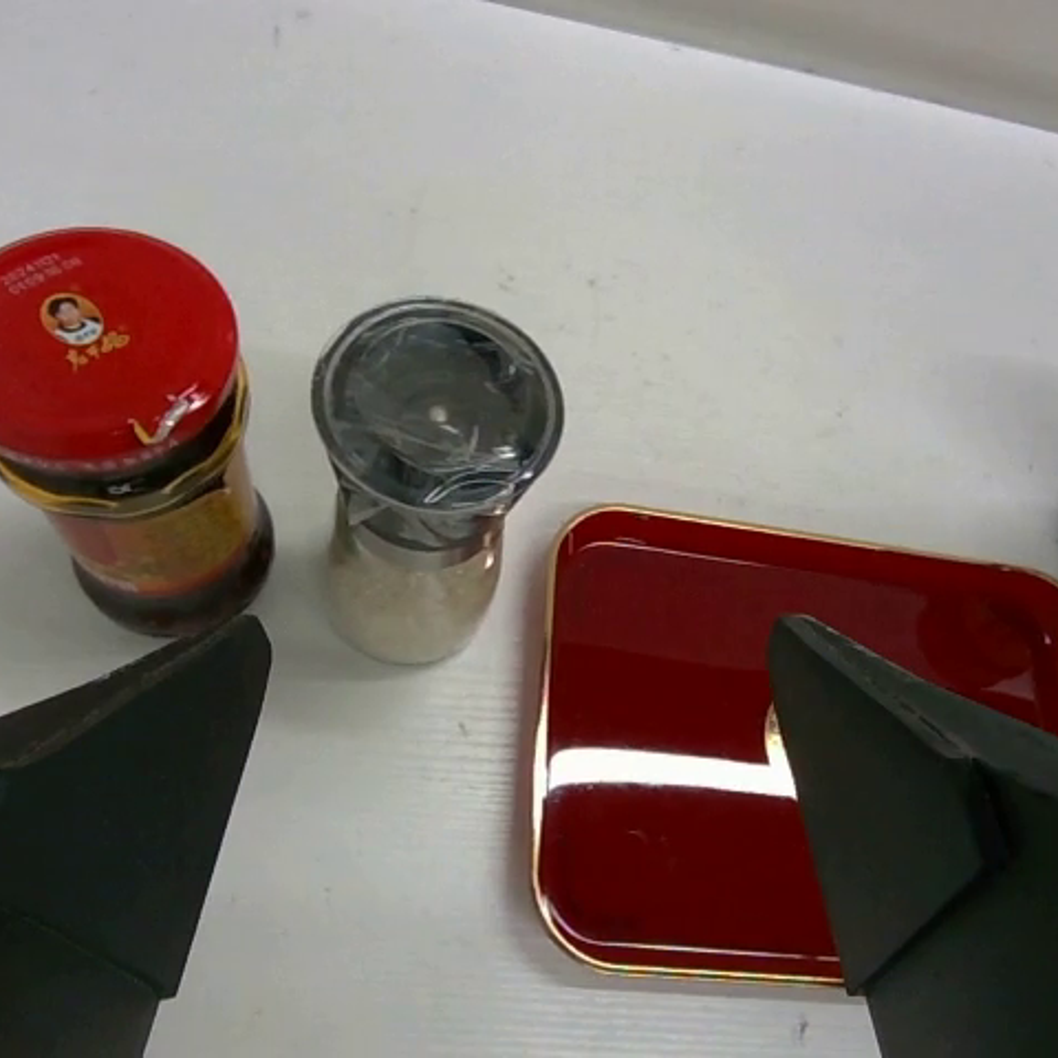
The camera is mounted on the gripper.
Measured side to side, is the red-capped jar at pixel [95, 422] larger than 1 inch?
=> yes
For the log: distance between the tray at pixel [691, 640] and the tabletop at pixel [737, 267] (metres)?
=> ~0.210 metres
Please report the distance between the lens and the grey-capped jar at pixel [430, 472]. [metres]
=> ~0.204 metres
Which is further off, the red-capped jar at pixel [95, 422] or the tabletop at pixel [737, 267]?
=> the tabletop
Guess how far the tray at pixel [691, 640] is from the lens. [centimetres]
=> ~34.2 centimetres
